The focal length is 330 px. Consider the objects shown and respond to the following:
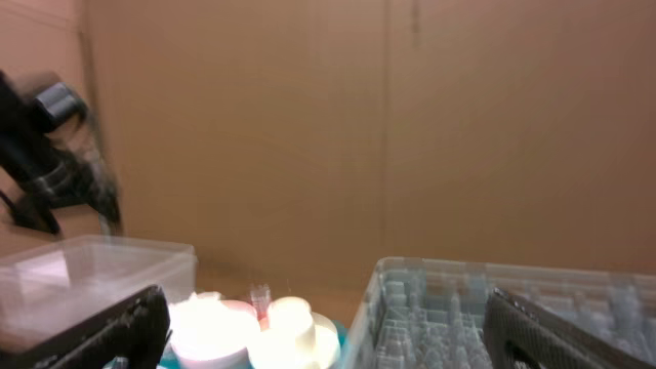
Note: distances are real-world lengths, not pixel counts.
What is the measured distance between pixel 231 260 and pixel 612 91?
0.79 meters

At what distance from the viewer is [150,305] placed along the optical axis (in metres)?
0.09

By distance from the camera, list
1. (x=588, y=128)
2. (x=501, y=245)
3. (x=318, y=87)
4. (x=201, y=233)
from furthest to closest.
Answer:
1. (x=201, y=233)
2. (x=318, y=87)
3. (x=501, y=245)
4. (x=588, y=128)

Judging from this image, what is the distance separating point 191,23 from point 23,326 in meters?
0.67

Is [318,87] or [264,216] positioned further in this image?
[264,216]

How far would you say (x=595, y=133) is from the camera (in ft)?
1.65

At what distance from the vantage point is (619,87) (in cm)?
48.5

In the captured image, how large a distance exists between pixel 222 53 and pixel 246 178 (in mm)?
274

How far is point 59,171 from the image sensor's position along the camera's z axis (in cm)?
45.4

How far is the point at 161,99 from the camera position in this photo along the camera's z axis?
797mm

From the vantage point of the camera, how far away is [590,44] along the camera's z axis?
48.9cm

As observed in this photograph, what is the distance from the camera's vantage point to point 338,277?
69.2 cm

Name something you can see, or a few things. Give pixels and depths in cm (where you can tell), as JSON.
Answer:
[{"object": "white cup", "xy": [289, 320], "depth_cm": 41.8}, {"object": "clear tub", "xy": [93, 269]}, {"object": "grey dish rack", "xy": [436, 322], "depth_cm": 52.6}]

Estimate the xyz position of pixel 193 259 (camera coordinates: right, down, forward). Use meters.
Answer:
(-0.249, 0.145, 0.625)

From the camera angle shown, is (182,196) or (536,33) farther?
(182,196)

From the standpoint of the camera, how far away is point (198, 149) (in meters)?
0.78

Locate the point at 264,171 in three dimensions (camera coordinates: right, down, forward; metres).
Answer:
(-0.130, -0.025, 0.721)

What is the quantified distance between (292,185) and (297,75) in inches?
8.74
